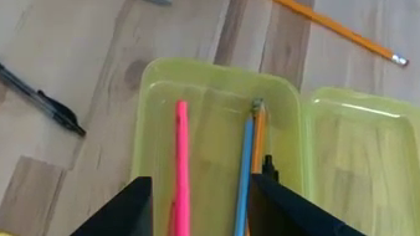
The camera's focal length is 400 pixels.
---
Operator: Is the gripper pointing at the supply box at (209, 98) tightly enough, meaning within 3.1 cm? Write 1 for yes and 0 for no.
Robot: 0
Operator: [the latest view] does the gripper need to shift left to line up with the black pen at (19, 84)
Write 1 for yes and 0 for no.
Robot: 1
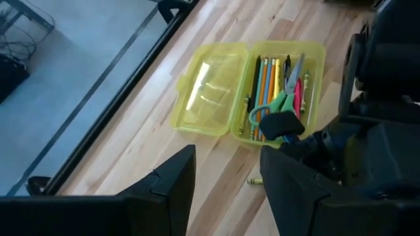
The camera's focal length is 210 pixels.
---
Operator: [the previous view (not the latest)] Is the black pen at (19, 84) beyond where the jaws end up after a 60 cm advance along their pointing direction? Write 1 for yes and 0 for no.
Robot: 0
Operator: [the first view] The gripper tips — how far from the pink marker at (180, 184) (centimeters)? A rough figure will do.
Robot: 21 cm
